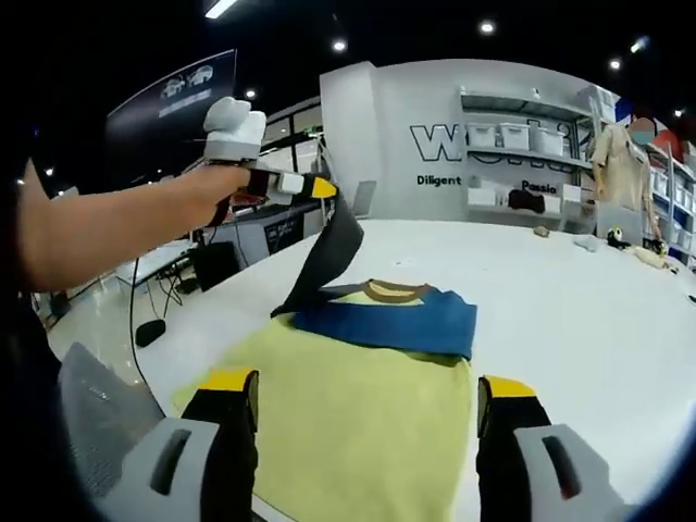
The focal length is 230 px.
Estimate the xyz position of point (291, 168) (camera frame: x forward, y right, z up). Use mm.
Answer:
(3627, -1219, 1859)

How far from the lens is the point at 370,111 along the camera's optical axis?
2161mm

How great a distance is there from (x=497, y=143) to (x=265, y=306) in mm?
2271

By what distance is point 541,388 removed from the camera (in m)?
0.189

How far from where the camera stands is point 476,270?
0.518 meters

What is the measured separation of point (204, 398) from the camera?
6.8 centimetres

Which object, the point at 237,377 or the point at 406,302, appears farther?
the point at 406,302

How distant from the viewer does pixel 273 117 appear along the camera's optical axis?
10.651 feet

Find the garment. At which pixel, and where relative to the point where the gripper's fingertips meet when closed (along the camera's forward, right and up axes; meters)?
(359, 402), offset (0.103, -0.013, -0.091)

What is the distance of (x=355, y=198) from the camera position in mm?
2466

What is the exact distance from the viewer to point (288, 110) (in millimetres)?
3077

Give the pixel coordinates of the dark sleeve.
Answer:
(326, 256)

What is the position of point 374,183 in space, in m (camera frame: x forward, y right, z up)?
(2.119, 0.131, 0.878)

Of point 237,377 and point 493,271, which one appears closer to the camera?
point 237,377

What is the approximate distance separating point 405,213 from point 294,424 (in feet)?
9.039

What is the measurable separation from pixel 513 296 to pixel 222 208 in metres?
0.505

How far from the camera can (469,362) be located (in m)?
0.254

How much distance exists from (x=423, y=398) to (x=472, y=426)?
6.7cm

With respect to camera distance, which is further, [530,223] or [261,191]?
[530,223]
